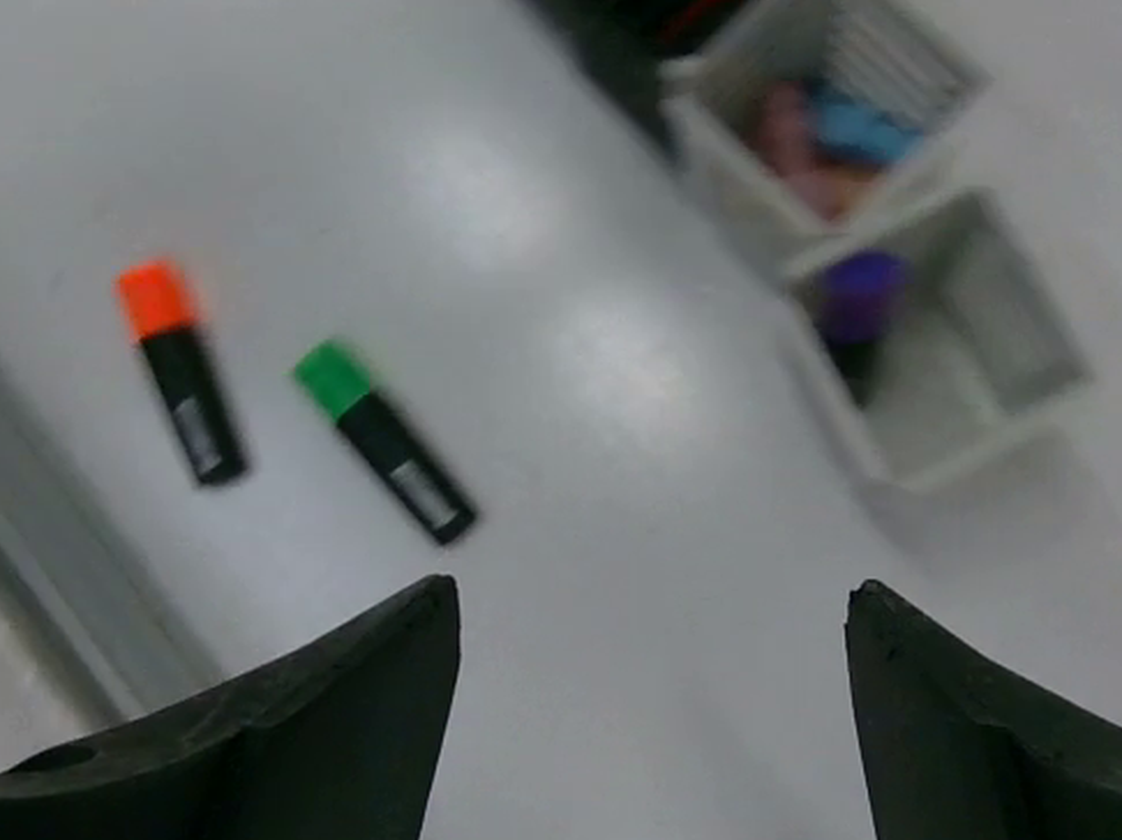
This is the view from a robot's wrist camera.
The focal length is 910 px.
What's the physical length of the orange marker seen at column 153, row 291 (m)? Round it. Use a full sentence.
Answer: Physically, the orange marker seen at column 153, row 291 is about 0.11 m in length.
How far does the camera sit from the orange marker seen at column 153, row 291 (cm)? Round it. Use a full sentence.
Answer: Seen from the camera, the orange marker seen at column 153, row 291 lies at a depth of 42 cm.
